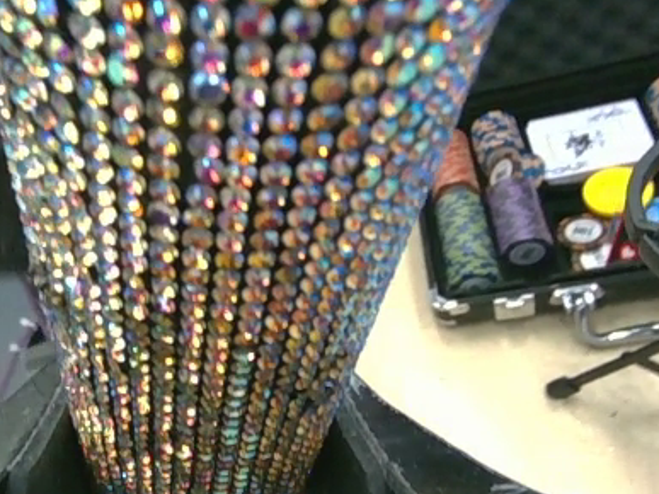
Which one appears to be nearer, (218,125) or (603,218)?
(218,125)

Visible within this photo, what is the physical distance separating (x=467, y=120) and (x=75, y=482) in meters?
0.657

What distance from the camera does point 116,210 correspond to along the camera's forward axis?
0.060 m

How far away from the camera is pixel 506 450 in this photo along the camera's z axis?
1.795 feet

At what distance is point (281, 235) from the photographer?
0.062m

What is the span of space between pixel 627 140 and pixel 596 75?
79 millimetres

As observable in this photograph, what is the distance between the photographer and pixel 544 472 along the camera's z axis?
0.532 metres

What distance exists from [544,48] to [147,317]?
69.2 cm

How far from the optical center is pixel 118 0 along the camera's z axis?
4.6 centimetres

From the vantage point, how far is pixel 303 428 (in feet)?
0.301

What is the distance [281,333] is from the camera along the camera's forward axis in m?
0.071

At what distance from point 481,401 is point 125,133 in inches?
21.64

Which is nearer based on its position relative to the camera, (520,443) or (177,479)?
(177,479)

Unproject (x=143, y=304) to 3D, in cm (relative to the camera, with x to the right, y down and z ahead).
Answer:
(-1.7, 0.5, 6.7)

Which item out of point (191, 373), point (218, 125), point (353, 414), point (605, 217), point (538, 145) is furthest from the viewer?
point (538, 145)

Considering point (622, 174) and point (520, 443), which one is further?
point (622, 174)

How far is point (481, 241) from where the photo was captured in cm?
61.4

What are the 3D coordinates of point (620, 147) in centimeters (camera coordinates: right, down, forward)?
(23.8, -8.2, 66.2)

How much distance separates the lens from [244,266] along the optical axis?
6.4cm

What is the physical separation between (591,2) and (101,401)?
68.5 cm

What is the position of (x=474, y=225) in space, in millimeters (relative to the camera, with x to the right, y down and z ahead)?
(113, -17, 624)

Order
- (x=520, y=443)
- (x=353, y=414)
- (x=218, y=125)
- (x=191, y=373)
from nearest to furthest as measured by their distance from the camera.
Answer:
(x=218, y=125) → (x=191, y=373) → (x=353, y=414) → (x=520, y=443)
